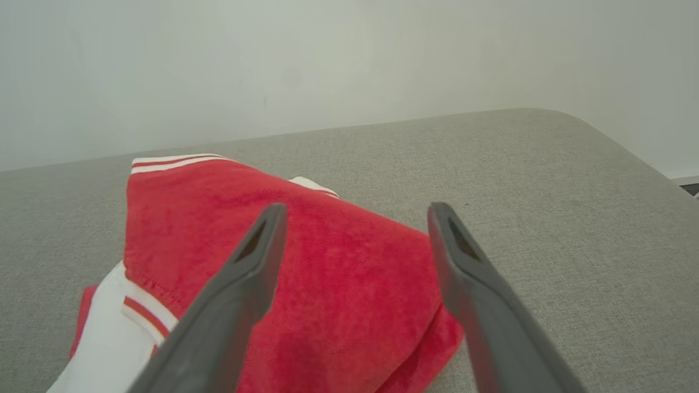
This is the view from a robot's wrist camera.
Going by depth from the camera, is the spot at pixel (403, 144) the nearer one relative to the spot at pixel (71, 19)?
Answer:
yes
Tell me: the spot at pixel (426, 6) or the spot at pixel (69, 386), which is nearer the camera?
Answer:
The spot at pixel (69, 386) is closest.
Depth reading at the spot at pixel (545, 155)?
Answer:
That's 35.6 centimeters.
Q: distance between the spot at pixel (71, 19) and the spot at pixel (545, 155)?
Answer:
Looks like 66.9 centimeters.
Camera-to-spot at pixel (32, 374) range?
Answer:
Estimated at 22.2 centimeters.
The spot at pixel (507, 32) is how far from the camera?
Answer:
Close to 53.2 centimeters.
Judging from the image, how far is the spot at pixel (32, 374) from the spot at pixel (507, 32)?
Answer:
Roughly 65.6 centimeters.
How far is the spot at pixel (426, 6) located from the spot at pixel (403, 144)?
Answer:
roughly 25.7 centimeters
